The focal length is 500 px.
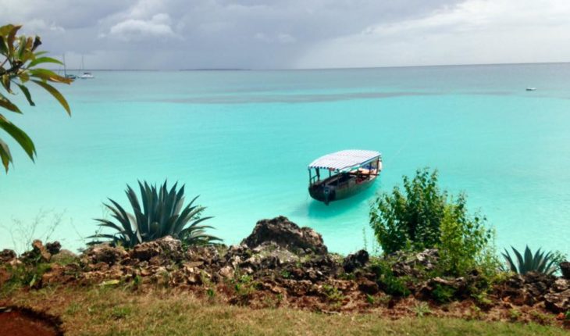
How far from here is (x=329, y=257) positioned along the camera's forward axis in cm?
695

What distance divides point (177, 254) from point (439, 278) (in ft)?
11.8

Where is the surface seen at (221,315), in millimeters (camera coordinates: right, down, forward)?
(-659, 1523, 5145)

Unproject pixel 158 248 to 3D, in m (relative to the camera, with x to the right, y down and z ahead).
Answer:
(-1.84, 1.16, 7.20)

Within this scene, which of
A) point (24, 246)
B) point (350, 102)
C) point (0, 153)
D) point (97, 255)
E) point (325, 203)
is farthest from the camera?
point (350, 102)

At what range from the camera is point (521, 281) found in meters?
5.99

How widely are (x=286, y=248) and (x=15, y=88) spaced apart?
8242 centimetres

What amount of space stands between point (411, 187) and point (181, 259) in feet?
17.4

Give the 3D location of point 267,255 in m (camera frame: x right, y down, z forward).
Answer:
(-0.26, 1.29, 7.36)

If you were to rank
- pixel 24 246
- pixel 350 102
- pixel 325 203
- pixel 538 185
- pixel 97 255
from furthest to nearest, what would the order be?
pixel 350 102 > pixel 538 185 > pixel 325 203 > pixel 24 246 > pixel 97 255

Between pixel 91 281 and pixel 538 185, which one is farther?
pixel 538 185

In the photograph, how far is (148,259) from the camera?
7.06 m

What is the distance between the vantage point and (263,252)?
7539 millimetres

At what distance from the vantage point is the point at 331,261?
6715 mm

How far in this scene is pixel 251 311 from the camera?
5.28m

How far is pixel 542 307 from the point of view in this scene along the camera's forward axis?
17.8ft

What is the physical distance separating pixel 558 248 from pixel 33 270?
716 inches

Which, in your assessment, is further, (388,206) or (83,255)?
(388,206)

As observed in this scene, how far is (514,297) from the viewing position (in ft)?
18.6

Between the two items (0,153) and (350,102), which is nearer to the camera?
(0,153)

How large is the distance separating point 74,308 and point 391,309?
342cm

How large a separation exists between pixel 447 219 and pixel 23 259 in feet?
18.9

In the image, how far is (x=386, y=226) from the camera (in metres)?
9.64
